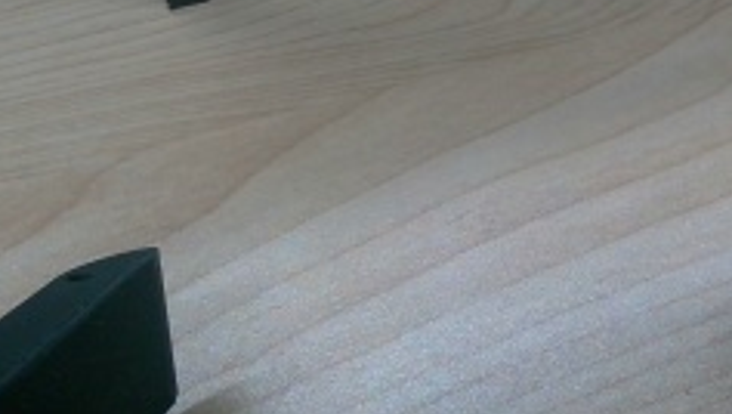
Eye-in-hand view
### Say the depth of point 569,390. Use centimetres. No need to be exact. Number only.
9

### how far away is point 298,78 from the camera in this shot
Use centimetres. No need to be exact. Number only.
13

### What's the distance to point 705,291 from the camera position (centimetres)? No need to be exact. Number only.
9

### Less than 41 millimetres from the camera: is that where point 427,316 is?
no

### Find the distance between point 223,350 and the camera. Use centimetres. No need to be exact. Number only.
10

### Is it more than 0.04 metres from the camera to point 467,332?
yes

